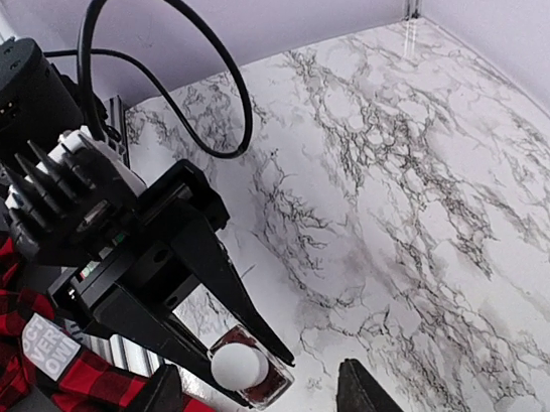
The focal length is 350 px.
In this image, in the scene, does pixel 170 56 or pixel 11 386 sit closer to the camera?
pixel 11 386

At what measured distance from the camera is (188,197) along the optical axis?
0.173m

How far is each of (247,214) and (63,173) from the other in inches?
14.68

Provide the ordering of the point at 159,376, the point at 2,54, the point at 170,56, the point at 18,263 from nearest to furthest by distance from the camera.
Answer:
1. the point at 159,376
2. the point at 2,54
3. the point at 18,263
4. the point at 170,56

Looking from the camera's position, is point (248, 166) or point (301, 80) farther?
point (301, 80)

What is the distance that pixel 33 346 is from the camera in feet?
0.985

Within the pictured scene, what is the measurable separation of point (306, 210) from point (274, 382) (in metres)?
0.321

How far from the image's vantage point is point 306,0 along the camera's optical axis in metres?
0.644

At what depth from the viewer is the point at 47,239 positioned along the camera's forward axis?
7.5 cm

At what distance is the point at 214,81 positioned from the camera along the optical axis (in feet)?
2.060

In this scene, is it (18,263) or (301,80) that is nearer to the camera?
(18,263)

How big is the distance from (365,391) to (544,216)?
1.542 ft

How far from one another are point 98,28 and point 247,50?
12.28 inches

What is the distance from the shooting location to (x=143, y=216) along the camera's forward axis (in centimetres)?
15.8

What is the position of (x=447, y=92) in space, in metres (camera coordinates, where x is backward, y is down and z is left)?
(-0.536, -0.197, -0.304)

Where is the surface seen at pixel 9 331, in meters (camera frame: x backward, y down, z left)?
(-0.329, 0.161, 0.333)

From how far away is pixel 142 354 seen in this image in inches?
14.13

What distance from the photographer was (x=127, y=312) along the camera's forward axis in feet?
0.441

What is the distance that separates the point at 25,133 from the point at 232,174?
35.4cm

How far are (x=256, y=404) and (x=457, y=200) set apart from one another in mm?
393

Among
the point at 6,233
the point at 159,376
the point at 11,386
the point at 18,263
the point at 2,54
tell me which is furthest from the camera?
the point at 6,233

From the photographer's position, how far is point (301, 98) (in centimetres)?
56.3

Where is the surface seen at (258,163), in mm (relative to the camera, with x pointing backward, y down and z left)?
(-494, -60, 24)
